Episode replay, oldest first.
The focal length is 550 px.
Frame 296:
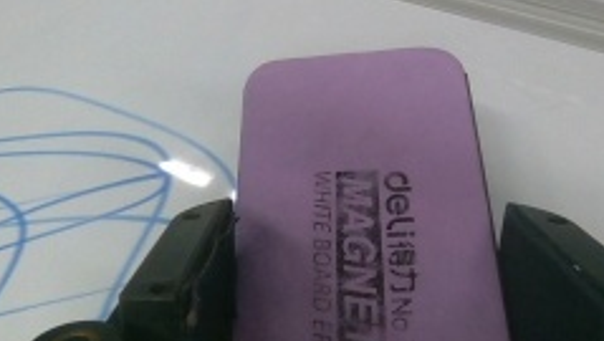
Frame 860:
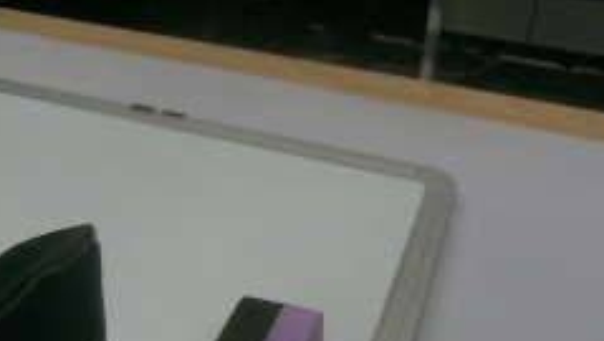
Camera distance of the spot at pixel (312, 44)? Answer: Somewhere near 82.0 inches.
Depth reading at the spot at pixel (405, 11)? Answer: 77.2 inches.
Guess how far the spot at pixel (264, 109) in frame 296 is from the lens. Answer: Its depth is about 4.0 inches.
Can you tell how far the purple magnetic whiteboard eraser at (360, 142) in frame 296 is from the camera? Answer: 3.8 inches or so.
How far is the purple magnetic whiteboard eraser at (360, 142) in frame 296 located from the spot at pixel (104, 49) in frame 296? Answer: ~4.7 inches
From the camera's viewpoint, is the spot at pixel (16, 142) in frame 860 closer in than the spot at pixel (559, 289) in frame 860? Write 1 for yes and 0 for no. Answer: 0
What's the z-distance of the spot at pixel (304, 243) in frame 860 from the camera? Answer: The camera is 11.2 inches from the spot at pixel (304, 243) in frame 860.
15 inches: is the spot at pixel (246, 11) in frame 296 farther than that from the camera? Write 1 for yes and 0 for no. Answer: 0
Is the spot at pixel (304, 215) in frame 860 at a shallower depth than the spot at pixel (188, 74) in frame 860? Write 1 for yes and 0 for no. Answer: 1
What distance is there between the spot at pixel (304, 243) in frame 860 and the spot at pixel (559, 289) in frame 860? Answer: Straight line: 5.2 inches.
